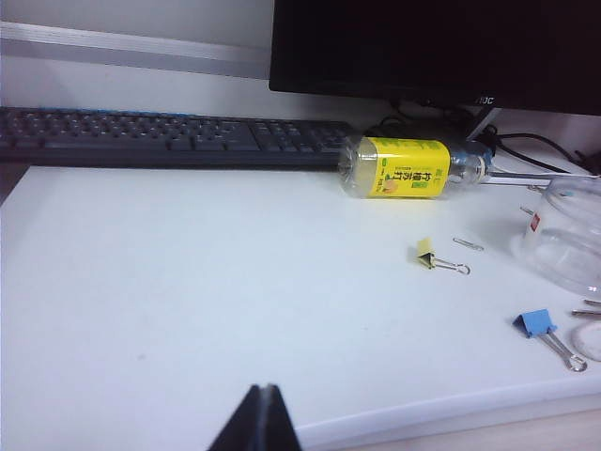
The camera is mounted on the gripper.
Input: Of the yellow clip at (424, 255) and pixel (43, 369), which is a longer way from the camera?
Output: yellow clip at (424, 255)
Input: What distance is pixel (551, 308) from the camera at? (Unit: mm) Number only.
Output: 327
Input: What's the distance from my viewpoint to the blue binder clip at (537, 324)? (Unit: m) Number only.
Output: 0.297
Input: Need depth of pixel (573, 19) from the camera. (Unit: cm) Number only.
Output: 50.5
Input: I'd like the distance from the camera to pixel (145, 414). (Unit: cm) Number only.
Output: 20.9
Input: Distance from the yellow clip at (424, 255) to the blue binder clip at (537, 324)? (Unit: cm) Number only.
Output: 9.8
